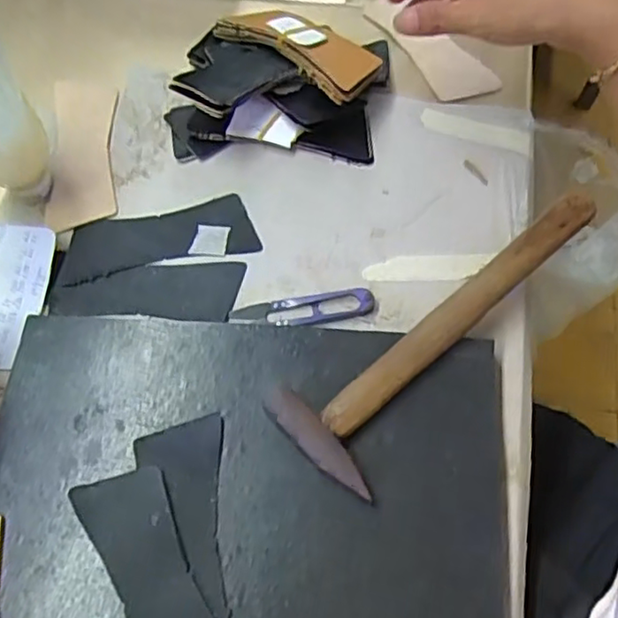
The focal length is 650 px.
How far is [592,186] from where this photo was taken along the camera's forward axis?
587 millimetres

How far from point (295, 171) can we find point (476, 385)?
211 millimetres

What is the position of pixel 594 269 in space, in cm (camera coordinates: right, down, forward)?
(25.6, -3.6, 58.3)

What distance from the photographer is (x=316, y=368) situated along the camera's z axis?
1.330 ft

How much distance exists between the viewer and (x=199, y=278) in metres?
0.458

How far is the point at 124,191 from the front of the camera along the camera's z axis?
487 millimetres

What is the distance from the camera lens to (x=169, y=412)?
398mm

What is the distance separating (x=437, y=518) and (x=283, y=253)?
208 mm

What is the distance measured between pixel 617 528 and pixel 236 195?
13.46 inches

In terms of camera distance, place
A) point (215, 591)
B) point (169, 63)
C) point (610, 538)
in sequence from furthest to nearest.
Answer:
point (169, 63) > point (610, 538) > point (215, 591)

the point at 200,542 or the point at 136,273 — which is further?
the point at 136,273

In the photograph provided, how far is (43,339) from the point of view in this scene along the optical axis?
16.50 inches

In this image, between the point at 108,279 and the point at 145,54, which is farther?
the point at 145,54

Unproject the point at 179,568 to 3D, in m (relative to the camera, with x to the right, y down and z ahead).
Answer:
(-0.072, 0.144, 0.358)

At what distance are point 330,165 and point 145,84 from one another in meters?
0.169

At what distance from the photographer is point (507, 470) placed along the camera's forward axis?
1.326 feet

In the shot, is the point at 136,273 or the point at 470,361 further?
the point at 136,273

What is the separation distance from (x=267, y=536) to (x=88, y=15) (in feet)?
1.524

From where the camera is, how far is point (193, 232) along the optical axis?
0.472 meters

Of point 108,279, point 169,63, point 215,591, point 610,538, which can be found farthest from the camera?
point 169,63

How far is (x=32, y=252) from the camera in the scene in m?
0.456

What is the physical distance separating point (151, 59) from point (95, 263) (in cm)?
19.4

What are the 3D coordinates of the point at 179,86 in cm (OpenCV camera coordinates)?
(-9.4, -16.2, 46.9)
